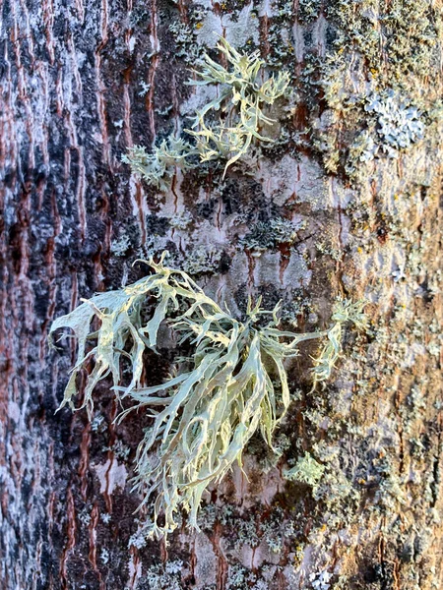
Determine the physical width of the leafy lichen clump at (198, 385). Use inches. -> 2.9 inches.
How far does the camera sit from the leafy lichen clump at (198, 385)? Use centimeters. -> 21.6 centimeters.
